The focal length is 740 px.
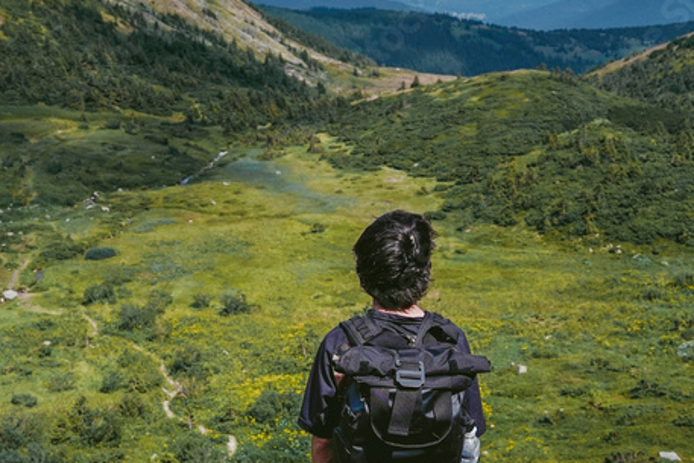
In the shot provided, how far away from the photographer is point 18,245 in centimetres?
2891

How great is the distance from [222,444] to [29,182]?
27497mm

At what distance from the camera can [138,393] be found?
677 inches

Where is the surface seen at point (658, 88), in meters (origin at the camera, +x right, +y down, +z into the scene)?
(31.17, -14.06, 83.71)

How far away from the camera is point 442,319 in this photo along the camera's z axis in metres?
3.82

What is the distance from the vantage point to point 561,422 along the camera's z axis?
16.3 m

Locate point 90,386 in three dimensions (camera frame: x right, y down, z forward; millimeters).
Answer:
(-6456, 3866, 17604)

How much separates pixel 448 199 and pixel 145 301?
67.1ft

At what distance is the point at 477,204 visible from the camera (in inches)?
1522

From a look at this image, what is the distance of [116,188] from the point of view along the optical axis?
4050cm

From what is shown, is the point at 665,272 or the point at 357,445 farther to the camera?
the point at 665,272

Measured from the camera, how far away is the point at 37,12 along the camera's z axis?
69.1m

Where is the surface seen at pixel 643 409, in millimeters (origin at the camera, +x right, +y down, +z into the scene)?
(6250, 3875, 16579)

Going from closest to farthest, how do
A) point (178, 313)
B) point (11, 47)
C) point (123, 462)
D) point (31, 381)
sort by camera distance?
point (123, 462)
point (31, 381)
point (178, 313)
point (11, 47)

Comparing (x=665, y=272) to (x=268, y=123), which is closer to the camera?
(x=665, y=272)

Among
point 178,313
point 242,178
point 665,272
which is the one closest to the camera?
point 178,313

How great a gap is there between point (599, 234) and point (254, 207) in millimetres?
16266

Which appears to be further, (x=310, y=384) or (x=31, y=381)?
(x=31, y=381)

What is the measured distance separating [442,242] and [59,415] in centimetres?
2178

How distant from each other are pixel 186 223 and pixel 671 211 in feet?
70.1

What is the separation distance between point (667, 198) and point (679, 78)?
54.8m

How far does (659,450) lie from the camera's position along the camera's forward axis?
14.2m

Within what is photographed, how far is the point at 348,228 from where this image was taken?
34687mm
